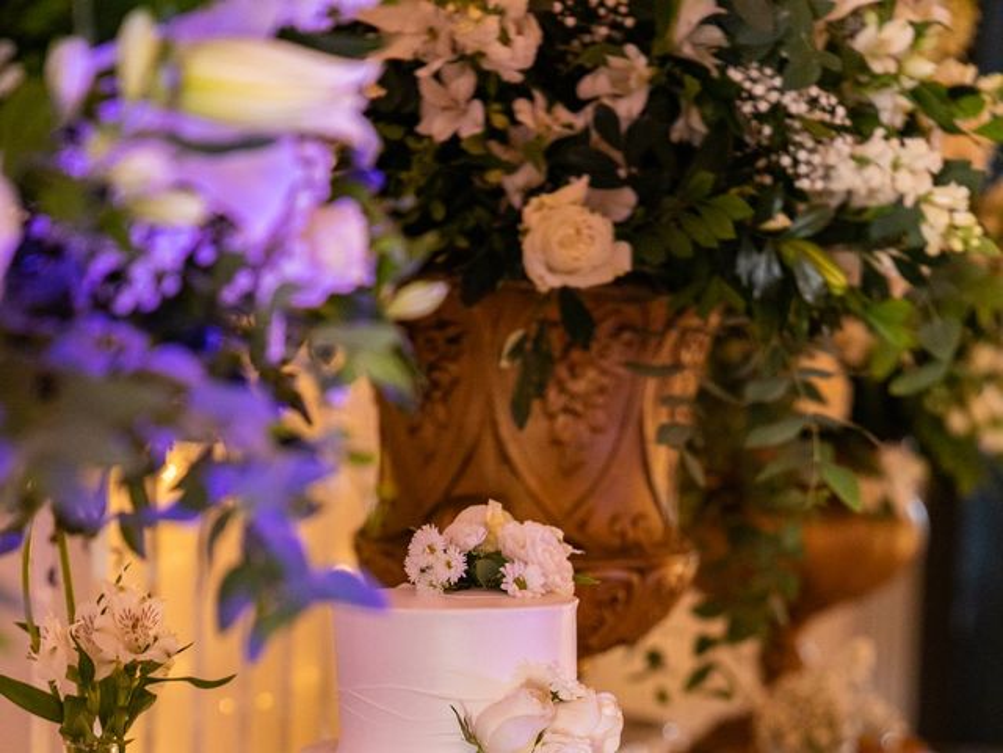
Looking at the carved terracotta urn located at (555,446), how wide is it? Best guess: 0.33 metres.
Whats the length of the floral arrangement located at (491,556) Best guess, 0.12 metres.
Camera distance of the cake top tier located at (466,600)? The cake top tier located at (466,600) sits about 1.64 metres away.
Please tell me whether the floral arrangement located at (491,556) or the white lily located at (278,90) is farther from the camera. That would be the floral arrangement.
